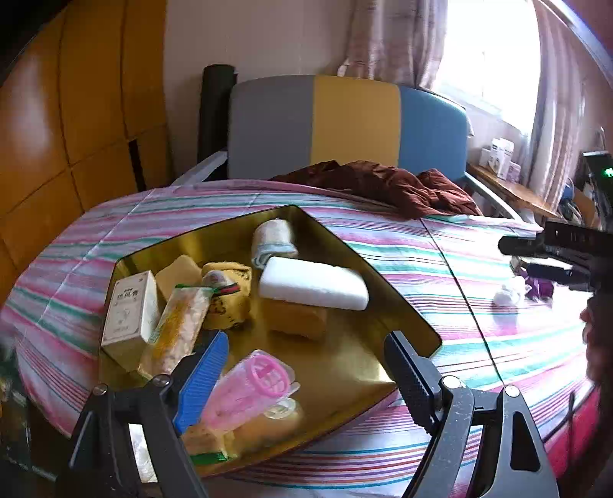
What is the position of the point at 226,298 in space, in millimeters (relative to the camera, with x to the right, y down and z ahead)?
(-73, 28, 208)

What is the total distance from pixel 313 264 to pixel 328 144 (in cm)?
82.9

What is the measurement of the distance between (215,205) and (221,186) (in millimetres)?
97

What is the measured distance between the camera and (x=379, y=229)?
39.1 centimetres

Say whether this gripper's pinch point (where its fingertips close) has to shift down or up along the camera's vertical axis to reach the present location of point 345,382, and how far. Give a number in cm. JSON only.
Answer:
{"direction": "down", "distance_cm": 6.8}

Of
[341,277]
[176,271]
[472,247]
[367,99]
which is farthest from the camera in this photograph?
[367,99]

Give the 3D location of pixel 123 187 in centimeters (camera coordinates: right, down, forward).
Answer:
(-85.1, -38.2, 81.2)

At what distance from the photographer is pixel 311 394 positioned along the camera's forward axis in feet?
0.60

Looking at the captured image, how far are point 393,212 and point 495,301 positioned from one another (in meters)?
0.27

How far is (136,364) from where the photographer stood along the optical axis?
0.560 feet

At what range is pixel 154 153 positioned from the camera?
0.98m

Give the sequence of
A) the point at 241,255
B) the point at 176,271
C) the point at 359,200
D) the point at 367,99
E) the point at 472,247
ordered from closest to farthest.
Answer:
the point at 176,271
the point at 241,255
the point at 472,247
the point at 359,200
the point at 367,99

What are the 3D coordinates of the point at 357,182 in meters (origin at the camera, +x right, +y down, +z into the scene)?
(0.111, -0.183, 0.467)

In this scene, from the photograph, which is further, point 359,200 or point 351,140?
point 351,140

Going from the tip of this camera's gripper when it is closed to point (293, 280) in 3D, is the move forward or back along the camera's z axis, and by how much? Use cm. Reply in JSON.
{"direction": "forward", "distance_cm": 7.5}

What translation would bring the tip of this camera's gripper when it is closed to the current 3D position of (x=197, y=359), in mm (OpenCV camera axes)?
(-43, 2, -47)

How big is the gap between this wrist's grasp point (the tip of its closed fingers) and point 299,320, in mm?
83

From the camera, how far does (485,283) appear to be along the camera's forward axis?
0.980ft

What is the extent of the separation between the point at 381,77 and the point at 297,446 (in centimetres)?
132.8

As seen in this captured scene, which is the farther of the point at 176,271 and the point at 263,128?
the point at 263,128

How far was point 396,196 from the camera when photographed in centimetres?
42.4

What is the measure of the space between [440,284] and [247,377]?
11.08 inches

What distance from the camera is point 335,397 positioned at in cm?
18.0

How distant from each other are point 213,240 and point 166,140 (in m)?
1.26

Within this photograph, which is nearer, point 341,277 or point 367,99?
point 341,277

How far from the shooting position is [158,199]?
1.671 ft

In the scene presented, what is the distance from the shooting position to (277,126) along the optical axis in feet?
2.83
